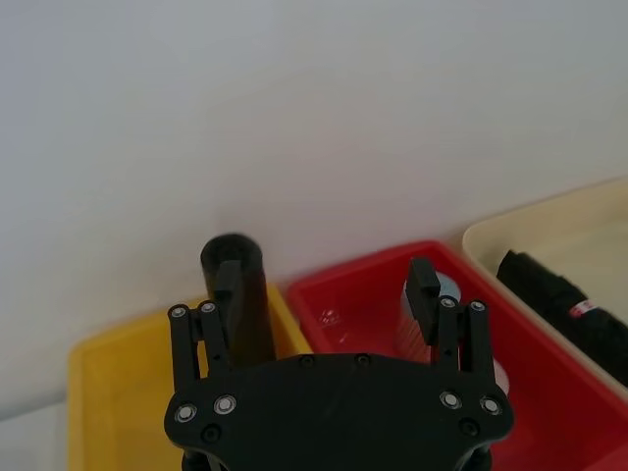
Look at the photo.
**Question:** Find which of the spot at (x=126, y=270) and the spot at (x=16, y=187) lies farther from the camera.
**Answer:** spot at (x=126, y=270)

**Question:** Now find how far the roll at (x=253, y=314) is from the spot at (x=368, y=107). (Unit: inches) Roughly is fine. Leave out the unit.
**Answer:** 7

**Question:** the depth at the roll at (x=253, y=314)? (Unit: inches) Roughly is fine. Leave out the unit.
**Answer:** 11

**Question:** How far does the camera sit from the spot at (x=368, y=107)? (Unit: inches) Roughly is fine. Leave out the unit.
**Answer:** 12

